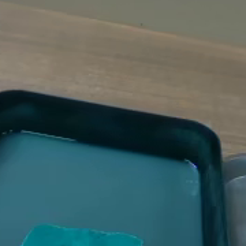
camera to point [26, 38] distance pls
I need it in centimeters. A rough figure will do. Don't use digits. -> Fifty-four centimetres.
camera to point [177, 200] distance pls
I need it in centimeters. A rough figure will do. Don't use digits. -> Thirty-five centimetres.
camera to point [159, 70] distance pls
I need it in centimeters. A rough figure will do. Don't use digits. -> Fifty-three centimetres.
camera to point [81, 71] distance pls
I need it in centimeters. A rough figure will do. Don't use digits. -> Fifty centimetres.
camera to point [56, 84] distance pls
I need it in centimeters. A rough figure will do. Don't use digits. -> Forty-seven centimetres.
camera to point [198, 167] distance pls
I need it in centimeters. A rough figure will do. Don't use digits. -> Thirty-seven centimetres.
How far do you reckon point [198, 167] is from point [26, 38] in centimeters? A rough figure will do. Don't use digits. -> Twenty-eight centimetres.
